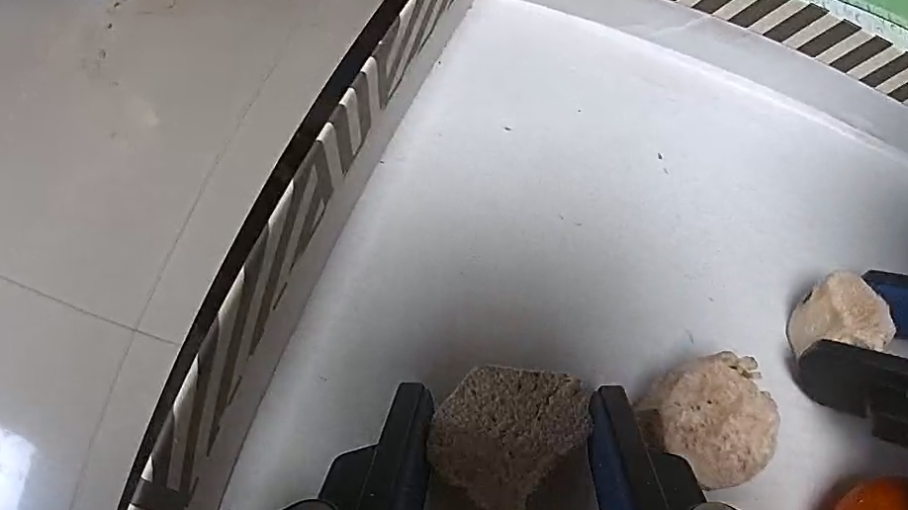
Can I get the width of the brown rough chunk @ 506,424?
0.029 m
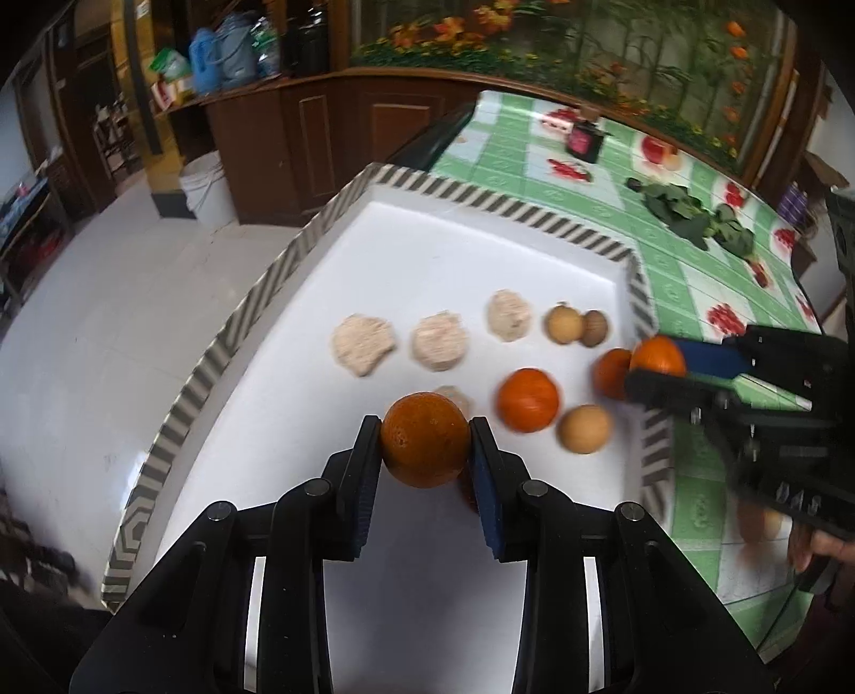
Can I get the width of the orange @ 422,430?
0.031 m
